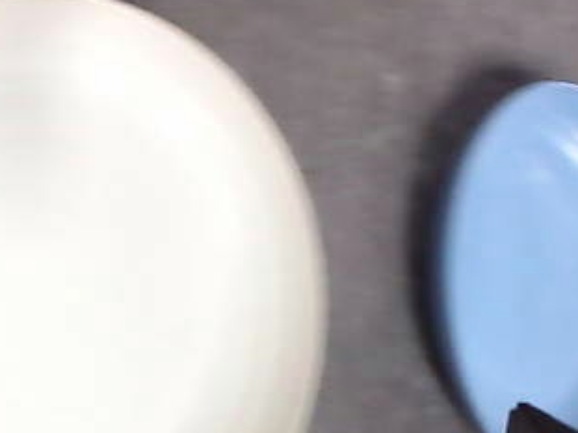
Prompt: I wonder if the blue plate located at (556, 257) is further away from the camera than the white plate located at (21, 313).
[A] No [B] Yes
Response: [B]

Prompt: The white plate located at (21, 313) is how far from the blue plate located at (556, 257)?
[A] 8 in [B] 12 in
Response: [B]

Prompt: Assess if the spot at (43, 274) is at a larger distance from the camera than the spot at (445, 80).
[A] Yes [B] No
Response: [B]

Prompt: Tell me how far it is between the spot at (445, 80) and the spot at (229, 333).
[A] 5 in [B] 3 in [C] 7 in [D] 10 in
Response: [C]

